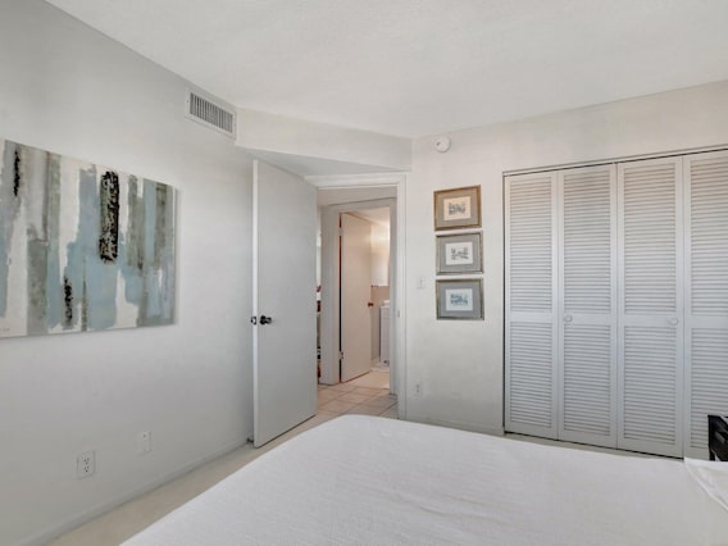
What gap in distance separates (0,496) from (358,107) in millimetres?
2821

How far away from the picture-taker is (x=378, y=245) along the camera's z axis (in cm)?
605

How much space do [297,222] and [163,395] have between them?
1665mm

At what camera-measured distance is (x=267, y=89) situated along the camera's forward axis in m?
2.59

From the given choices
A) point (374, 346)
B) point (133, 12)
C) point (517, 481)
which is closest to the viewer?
point (517, 481)

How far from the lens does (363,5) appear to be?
5.89ft

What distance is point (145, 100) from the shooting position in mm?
2293

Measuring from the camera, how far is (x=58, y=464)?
1.88 metres

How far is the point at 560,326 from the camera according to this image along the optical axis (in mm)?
2862

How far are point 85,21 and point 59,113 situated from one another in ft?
1.64

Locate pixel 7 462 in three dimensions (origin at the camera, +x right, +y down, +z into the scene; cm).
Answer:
(-150, 80, 171)

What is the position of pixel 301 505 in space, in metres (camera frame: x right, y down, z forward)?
(-0.16, 0.61, 1.03)

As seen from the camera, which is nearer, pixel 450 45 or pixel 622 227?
pixel 450 45

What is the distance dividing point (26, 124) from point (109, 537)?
1.92 meters

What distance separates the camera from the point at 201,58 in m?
2.28

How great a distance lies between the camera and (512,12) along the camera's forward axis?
182cm

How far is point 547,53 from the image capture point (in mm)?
2131

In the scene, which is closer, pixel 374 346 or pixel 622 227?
pixel 622 227

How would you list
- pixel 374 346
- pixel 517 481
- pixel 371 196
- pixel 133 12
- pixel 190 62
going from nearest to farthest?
pixel 517 481, pixel 133 12, pixel 190 62, pixel 371 196, pixel 374 346

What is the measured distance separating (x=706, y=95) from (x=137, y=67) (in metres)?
3.50

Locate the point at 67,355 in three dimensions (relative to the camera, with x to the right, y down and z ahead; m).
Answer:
(-1.41, 0.40, 1.93)

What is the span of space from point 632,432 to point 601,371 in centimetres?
44
